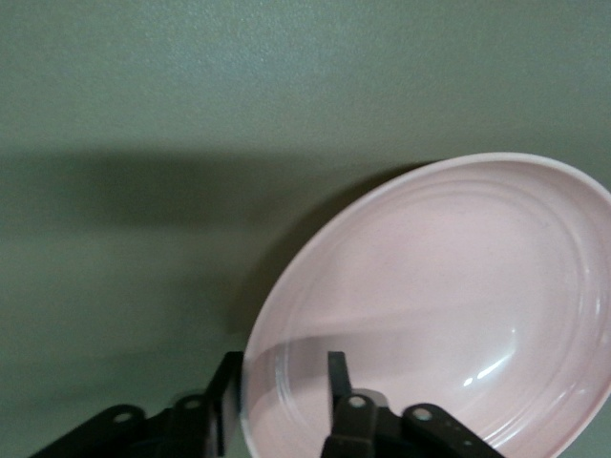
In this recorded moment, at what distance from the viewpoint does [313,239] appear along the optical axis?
139 mm

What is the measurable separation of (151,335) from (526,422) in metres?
0.190

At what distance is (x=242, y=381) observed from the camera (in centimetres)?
14.4

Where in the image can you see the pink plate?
(449, 305)

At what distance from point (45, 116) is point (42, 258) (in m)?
0.049

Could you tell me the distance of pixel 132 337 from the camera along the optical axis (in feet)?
0.485

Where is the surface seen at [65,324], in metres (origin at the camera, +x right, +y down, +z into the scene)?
(-0.093, 0.035, 0.140)

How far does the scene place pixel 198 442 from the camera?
9.1 centimetres

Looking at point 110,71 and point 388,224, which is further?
point 388,224

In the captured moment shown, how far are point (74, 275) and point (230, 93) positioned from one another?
8.7cm

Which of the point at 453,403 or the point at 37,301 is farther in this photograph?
the point at 453,403

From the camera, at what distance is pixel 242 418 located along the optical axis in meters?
0.143

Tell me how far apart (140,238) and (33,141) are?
0.045m

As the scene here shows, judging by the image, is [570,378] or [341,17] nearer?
[341,17]

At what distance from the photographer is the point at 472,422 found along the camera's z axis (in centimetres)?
18.3

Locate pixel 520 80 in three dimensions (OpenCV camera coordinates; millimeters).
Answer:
(86, -62, 149)

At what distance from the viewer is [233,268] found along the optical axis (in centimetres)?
14.8

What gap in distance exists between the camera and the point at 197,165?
13.3 cm
